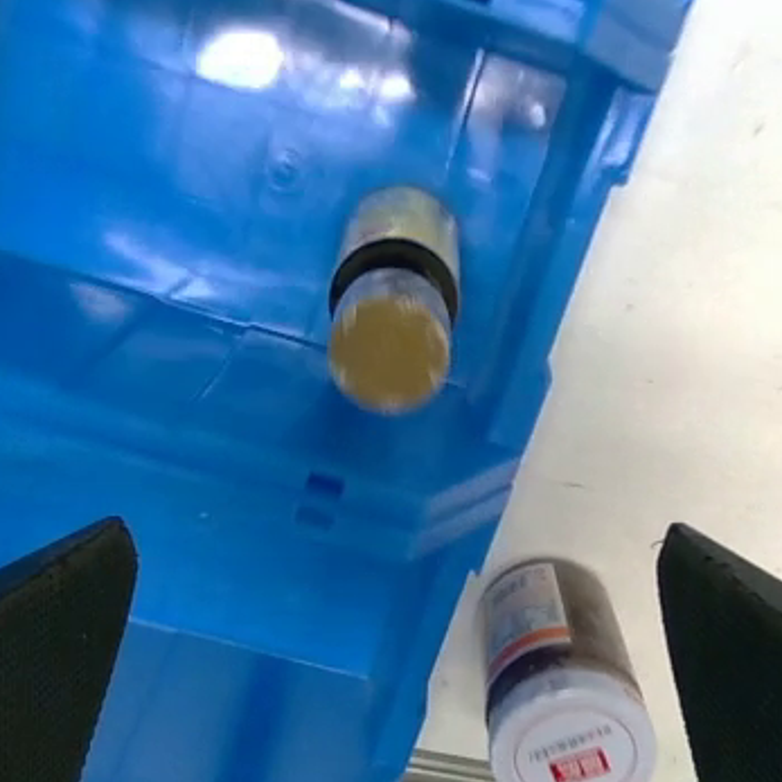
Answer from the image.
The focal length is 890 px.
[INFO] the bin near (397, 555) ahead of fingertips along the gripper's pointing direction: 0.063 m
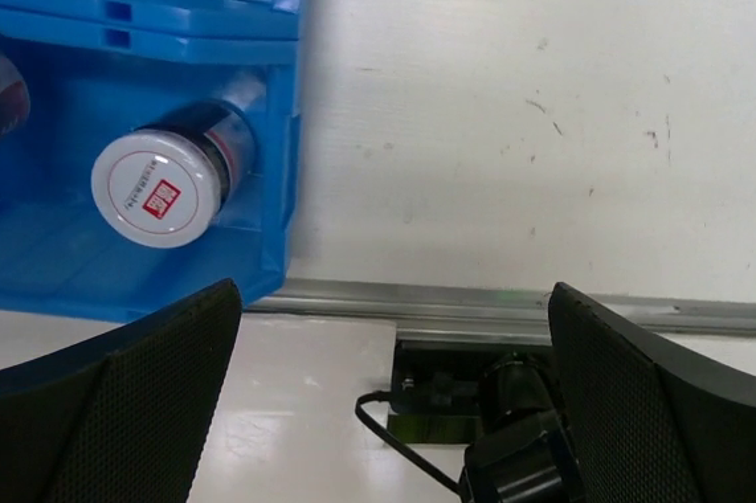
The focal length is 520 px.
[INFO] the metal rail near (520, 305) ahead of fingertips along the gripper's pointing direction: 0.137 m
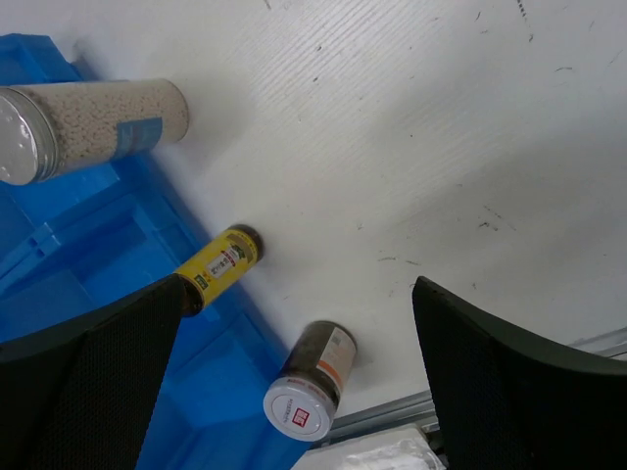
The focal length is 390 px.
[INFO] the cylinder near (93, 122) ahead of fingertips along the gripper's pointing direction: 0.141 m
